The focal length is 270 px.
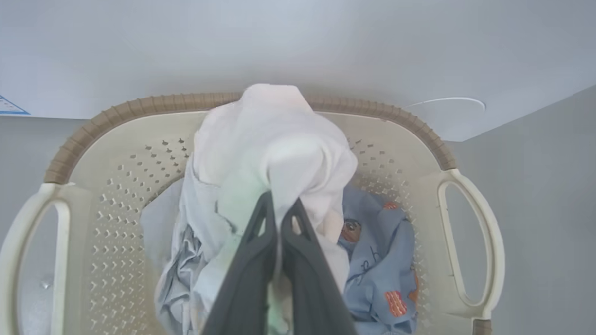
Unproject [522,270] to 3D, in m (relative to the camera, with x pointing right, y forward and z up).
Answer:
(0.287, 0.365, -0.132)

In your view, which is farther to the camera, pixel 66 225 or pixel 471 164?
pixel 471 164

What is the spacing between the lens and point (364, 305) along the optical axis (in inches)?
8.18

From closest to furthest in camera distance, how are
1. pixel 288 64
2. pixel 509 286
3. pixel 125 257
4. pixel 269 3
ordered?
1. pixel 269 3
2. pixel 288 64
3. pixel 125 257
4. pixel 509 286

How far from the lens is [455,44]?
0.465 feet

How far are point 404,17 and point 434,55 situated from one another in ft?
0.127

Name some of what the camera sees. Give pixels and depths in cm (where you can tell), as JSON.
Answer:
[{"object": "pale blue garment", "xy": [176, 284]}, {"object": "denim-blue garment", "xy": [383, 273], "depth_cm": 20.8}, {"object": "white garment", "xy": [276, 140]}, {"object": "basket", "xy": [115, 190], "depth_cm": 18.4}]

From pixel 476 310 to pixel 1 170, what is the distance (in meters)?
0.422

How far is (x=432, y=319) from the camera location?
22.7 centimetres

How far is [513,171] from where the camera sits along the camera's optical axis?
1.300 ft

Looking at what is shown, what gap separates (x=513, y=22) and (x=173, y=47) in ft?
0.540

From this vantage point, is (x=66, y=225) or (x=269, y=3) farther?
(x=66, y=225)

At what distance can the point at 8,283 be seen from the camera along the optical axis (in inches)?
5.00

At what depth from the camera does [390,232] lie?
0.780ft

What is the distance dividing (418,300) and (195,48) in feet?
0.836

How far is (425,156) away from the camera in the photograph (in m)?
0.213

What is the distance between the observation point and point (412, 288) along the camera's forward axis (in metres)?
0.224

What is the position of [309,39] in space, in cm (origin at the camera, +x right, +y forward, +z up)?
(0.6, 13.3, 6.3)
